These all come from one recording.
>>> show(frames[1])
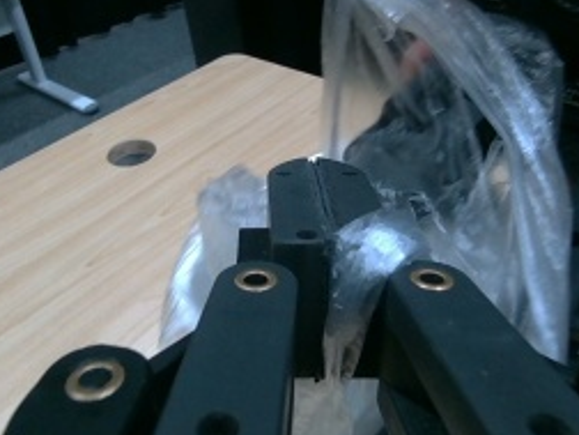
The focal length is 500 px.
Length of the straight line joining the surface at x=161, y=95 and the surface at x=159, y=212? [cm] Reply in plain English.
Looks like 22.5 centimetres.
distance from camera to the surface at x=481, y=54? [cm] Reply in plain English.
11.0 centimetres from the camera.
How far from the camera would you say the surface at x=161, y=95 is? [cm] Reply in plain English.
I'd say 60.1 centimetres.
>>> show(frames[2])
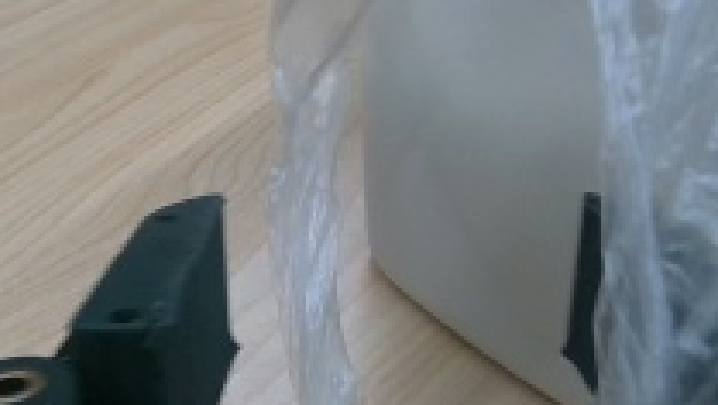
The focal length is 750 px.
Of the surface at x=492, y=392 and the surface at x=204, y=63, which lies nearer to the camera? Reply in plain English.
Should be the surface at x=492, y=392.
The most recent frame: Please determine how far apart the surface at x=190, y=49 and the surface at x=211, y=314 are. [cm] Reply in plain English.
Roughly 22.0 centimetres in a straight line.
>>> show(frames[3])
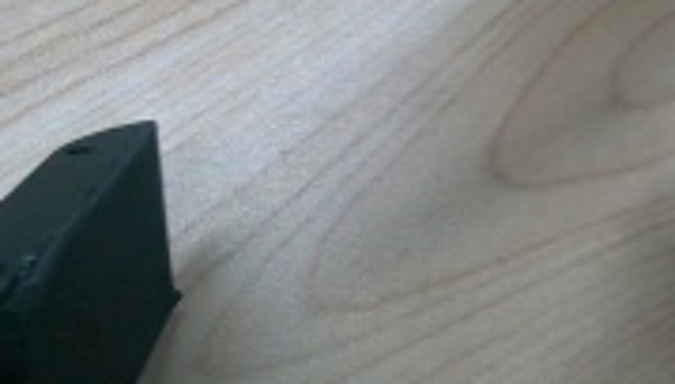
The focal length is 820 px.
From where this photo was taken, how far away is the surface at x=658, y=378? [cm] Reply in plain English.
Somewhere near 9.8 centimetres.
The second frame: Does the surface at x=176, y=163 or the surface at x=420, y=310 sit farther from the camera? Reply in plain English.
I'd go with the surface at x=176, y=163.
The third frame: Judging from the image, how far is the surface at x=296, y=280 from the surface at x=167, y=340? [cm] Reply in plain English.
roughly 1.8 centimetres
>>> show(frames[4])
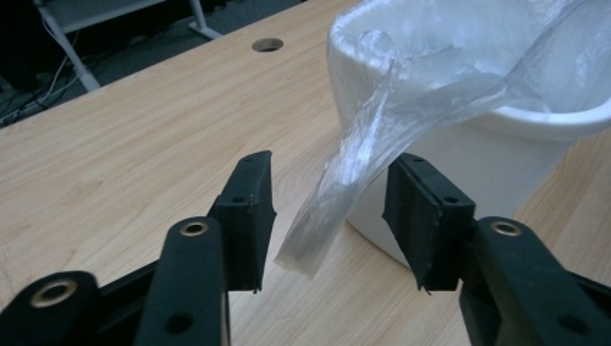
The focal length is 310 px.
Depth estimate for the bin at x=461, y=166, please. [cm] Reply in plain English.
That's 13.4 centimetres.
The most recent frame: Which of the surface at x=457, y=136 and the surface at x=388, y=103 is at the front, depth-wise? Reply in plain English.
the surface at x=388, y=103
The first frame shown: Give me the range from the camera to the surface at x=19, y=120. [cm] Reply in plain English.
That's 186.3 centimetres.
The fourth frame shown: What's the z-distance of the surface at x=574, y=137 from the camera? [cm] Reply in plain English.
Close to 10.5 centimetres.
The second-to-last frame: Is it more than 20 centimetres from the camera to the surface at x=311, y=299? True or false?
False
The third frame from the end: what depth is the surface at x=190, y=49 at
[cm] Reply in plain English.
Its depth is about 29.8 centimetres.
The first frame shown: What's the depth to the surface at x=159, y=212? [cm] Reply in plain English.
43.5 centimetres, roughly.
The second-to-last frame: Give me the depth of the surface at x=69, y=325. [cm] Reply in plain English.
Approximately 7.0 centimetres.
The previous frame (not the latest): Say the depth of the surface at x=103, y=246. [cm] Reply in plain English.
Around 7.6 centimetres.
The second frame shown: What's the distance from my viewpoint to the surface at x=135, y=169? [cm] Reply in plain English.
The surface at x=135, y=169 sits about 25.1 centimetres away.
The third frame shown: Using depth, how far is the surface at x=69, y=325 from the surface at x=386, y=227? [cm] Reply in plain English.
They're about 4.9 centimetres apart.
